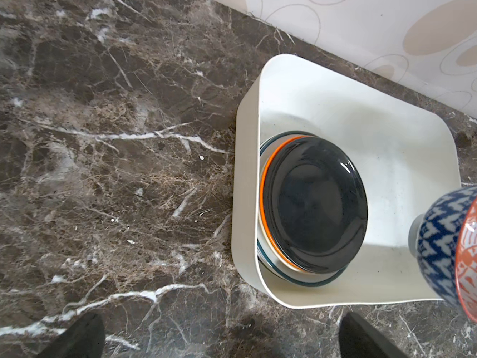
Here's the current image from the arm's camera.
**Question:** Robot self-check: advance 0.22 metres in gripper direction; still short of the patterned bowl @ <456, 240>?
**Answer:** No

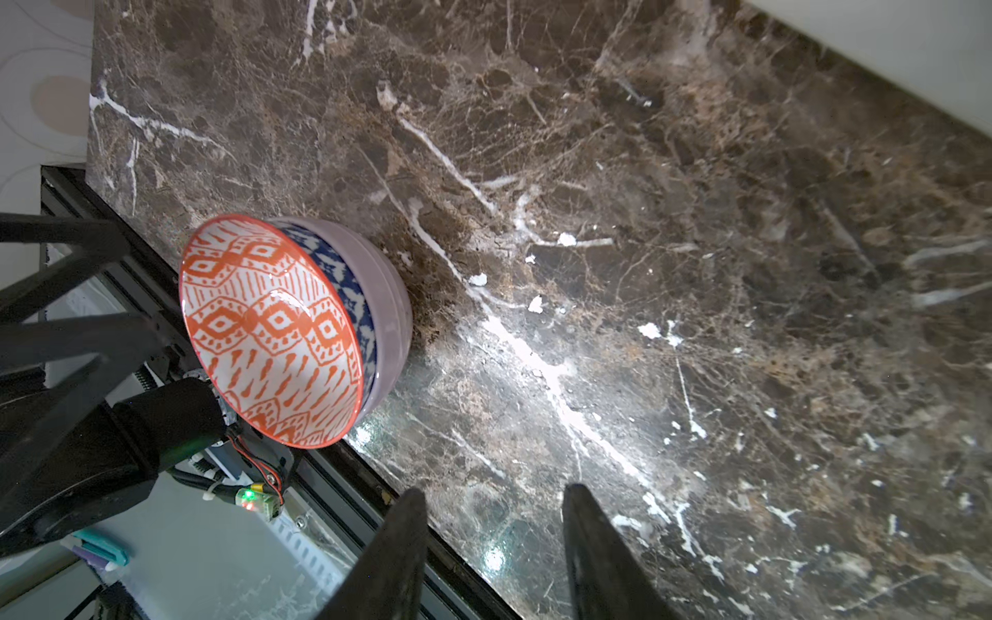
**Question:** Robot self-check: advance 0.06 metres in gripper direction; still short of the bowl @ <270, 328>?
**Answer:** Yes

